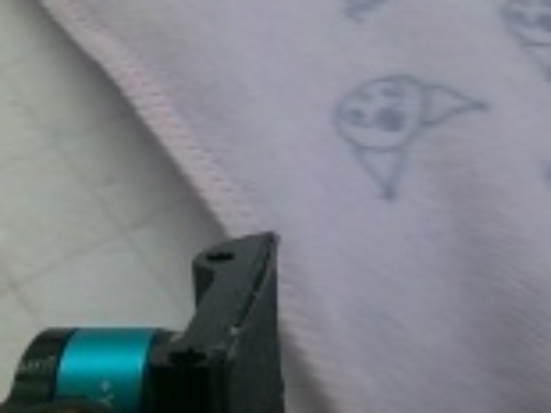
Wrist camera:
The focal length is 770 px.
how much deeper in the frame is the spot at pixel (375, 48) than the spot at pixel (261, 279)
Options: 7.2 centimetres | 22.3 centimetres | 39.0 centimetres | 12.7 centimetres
7.2 centimetres
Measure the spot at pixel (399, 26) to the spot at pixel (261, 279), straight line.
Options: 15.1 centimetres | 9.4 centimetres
9.4 centimetres
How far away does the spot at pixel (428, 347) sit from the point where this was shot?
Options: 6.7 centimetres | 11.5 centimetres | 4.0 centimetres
11.5 centimetres
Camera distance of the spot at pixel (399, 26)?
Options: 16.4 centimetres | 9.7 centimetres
16.4 centimetres
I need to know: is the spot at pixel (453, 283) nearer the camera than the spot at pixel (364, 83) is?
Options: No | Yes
Yes
